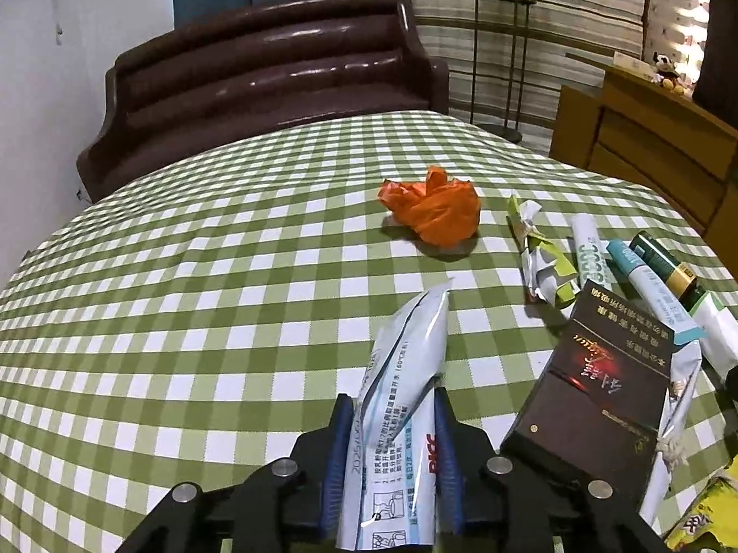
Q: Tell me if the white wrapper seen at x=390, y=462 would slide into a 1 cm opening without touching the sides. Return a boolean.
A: false
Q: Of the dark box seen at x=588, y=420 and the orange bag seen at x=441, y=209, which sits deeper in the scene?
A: orange bag
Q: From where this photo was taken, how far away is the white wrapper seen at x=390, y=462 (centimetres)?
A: 10
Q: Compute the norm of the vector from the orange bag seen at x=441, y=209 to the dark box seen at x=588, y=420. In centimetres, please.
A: 13
